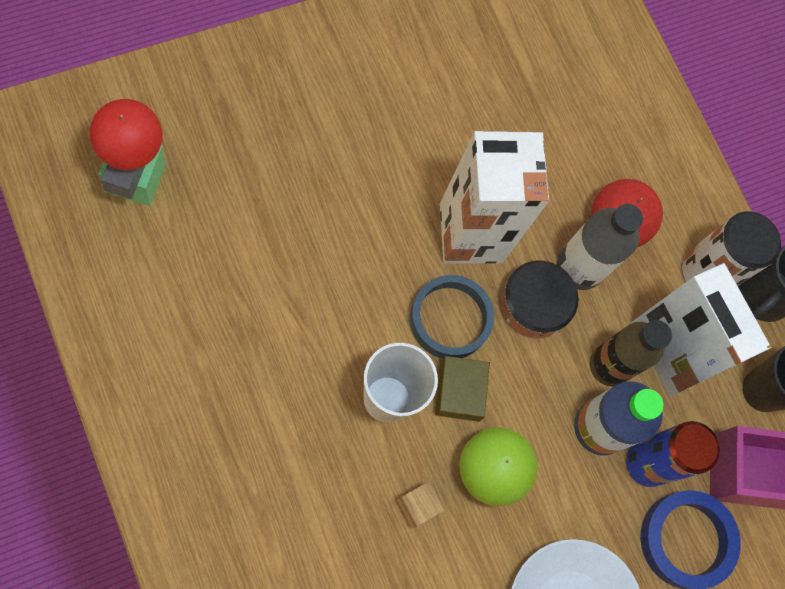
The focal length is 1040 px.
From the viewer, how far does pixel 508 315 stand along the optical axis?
1.18 m

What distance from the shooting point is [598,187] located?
126.1 cm

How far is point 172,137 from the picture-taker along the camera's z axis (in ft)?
3.96

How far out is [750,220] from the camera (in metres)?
1.14

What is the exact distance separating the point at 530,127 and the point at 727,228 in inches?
10.77

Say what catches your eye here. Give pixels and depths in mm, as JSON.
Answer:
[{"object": "bottle", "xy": [630, 352], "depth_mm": 1088}]

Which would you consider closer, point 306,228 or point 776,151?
point 306,228

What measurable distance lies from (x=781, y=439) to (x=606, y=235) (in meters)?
0.30

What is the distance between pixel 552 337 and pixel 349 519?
311mm

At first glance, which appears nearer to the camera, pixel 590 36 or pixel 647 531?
pixel 647 531

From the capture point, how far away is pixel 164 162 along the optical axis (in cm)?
118.4

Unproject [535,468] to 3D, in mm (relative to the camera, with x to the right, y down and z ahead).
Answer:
(149, 182, 1092)

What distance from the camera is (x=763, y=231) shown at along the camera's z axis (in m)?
1.14

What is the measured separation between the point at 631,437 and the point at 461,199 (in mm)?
303

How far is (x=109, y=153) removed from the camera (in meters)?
1.05

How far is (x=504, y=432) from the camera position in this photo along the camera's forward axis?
3.594 ft

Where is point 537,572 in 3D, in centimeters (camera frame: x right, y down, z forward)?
(15.4, 29.5, 111.0)

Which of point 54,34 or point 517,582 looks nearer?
point 517,582
